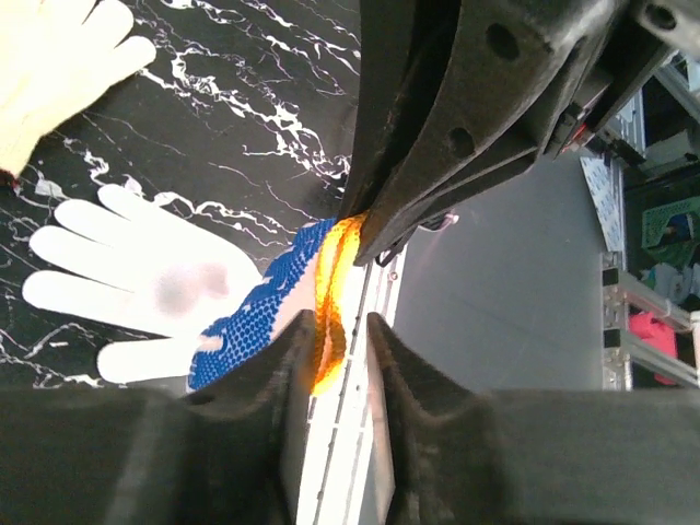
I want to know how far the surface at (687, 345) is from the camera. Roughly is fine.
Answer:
Around 84 centimetres.
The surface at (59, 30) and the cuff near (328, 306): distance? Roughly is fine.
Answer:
39 centimetres or so.
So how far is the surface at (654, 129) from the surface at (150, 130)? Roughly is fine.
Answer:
Somewhere around 129 centimetres.
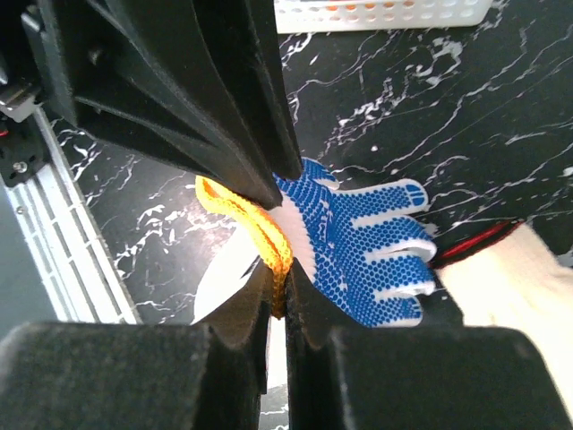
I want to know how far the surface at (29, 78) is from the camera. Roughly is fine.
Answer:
Around 11 centimetres.
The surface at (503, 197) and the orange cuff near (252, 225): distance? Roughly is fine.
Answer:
23 centimetres or so.
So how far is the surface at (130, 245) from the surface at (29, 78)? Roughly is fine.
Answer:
Somewhere around 29 centimetres.
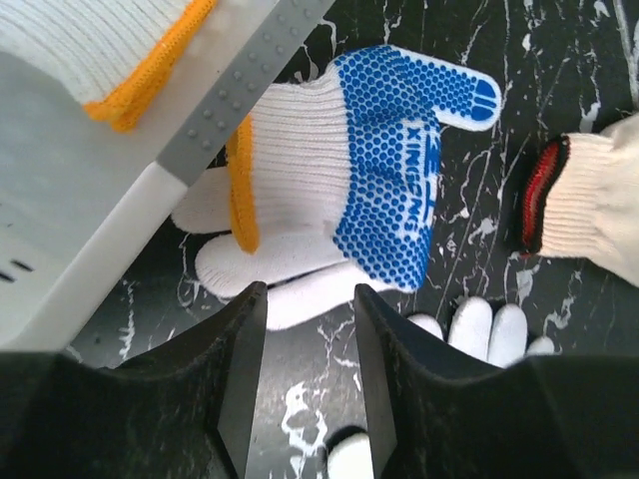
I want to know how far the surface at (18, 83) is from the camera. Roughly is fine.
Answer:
Around 15 centimetres.
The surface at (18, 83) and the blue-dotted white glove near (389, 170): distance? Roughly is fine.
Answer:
15 centimetres or so.
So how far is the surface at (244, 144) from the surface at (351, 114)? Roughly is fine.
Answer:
Somewhere around 5 centimetres.
